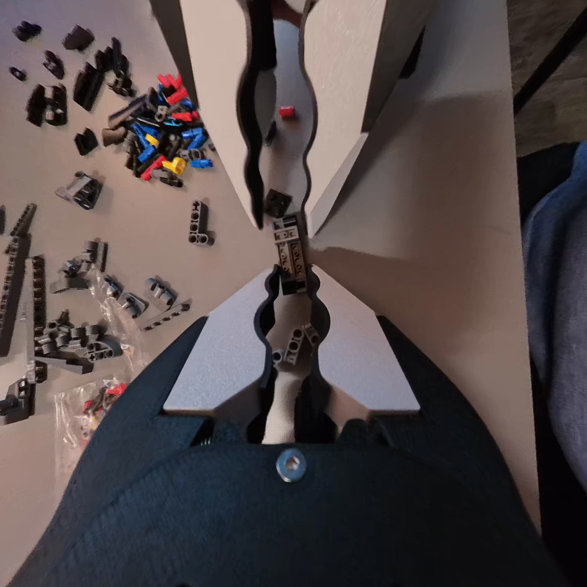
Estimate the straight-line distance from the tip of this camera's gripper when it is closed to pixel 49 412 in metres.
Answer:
0.23

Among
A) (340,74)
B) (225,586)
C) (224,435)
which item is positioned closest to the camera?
(225,586)

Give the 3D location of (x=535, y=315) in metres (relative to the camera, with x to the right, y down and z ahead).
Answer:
(0.169, 0.015, 0.172)

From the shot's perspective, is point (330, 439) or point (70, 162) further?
point (70, 162)

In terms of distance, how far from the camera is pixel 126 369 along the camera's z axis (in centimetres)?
18.4

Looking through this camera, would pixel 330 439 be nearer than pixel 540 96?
Yes

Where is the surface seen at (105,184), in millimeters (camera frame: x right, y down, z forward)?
(-151, -88, 198)

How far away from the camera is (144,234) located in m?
0.19

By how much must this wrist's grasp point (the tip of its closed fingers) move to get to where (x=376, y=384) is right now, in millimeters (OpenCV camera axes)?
(23, 41, -82)

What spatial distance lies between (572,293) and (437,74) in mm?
153

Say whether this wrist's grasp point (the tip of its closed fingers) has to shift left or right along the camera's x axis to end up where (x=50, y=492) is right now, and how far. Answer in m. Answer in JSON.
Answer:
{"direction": "left", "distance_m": 0.190}

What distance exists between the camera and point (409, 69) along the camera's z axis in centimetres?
10.6

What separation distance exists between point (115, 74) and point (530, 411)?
355mm

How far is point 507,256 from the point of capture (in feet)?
0.44

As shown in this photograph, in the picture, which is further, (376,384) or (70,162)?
(70,162)

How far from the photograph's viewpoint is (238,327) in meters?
0.09

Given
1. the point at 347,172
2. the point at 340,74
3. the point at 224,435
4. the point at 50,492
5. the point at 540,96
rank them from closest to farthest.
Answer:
the point at 224,435, the point at 340,74, the point at 347,172, the point at 50,492, the point at 540,96

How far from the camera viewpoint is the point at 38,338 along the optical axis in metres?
0.19

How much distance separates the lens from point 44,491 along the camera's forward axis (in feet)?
0.63

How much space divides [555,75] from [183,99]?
1224 mm

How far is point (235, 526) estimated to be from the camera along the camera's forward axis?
0.04 meters

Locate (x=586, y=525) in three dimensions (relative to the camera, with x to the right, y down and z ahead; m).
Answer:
(0.202, 0.160, 0.170)

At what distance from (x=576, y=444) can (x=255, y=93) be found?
10.51 inches

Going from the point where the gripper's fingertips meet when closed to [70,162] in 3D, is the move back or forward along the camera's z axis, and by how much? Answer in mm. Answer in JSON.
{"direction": "forward", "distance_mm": 56}

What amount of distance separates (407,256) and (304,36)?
111mm

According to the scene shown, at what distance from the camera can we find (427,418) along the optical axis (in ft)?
0.20

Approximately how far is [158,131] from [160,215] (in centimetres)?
6.0
